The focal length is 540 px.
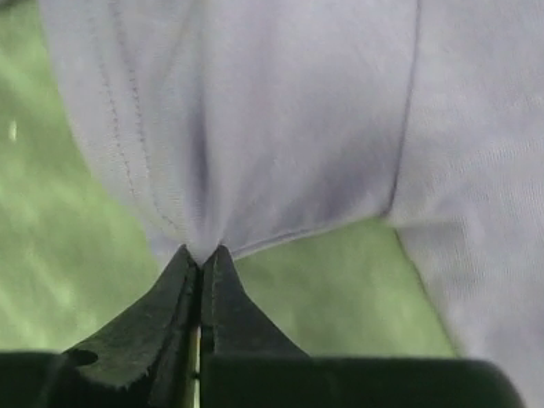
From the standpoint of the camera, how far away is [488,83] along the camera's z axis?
136mm

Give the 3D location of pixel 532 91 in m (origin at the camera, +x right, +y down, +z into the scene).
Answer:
(0.063, -0.027, 0.137)

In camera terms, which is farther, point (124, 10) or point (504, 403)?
point (124, 10)

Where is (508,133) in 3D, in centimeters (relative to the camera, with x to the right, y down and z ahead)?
(5.9, -1.8, 14.0)

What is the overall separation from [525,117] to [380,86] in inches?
1.45

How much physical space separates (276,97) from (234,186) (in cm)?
2.5

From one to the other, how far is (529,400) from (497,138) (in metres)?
0.08

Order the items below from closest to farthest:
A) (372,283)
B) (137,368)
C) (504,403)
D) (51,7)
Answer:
(504,403) → (137,368) → (51,7) → (372,283)

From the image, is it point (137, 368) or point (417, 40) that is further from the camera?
point (417, 40)

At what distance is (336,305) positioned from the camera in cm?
16.0

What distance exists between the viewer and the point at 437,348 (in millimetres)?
165

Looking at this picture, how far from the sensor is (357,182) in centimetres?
14.4

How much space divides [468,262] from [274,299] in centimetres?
5.4

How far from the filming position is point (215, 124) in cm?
13.5

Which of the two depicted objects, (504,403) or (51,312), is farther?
(51,312)

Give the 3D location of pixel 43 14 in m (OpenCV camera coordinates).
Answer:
(-0.057, -0.047, 0.129)

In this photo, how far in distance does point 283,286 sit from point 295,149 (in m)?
0.04

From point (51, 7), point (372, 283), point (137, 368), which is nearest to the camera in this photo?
point (137, 368)

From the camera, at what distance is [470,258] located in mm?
151

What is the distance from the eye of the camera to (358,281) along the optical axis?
15.7 centimetres

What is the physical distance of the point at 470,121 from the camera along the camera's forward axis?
13.9 cm

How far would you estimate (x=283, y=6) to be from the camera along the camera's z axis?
127 mm

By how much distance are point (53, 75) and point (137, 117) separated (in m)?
0.02
